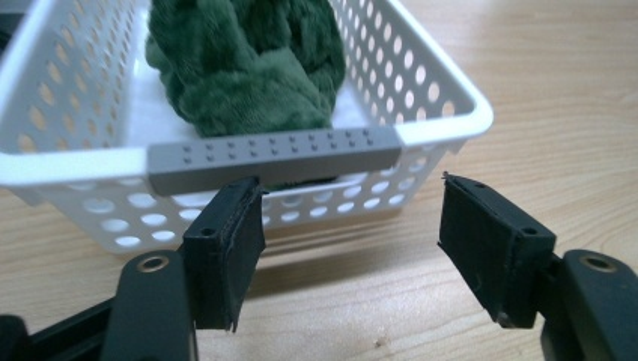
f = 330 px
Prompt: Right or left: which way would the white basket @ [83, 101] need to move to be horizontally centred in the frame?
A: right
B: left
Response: A: right

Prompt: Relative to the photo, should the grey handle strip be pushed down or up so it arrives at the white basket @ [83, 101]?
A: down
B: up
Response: B: up

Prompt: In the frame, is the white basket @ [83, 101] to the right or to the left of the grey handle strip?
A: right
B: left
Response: B: left

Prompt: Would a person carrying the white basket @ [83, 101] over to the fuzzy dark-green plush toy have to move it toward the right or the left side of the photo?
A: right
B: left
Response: A: right

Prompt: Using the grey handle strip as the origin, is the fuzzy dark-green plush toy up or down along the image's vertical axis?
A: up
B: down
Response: A: up

